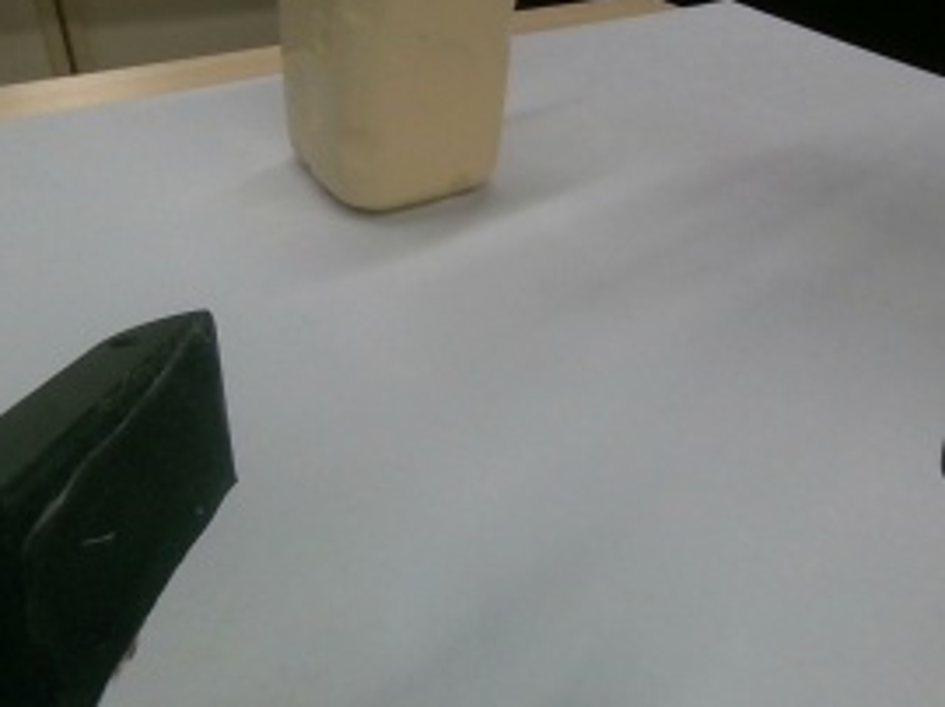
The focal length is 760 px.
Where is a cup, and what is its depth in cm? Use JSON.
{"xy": [393, 19], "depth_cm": 28.1}
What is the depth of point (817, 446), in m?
0.250
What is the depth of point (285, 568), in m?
0.194
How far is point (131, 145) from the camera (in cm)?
36.4
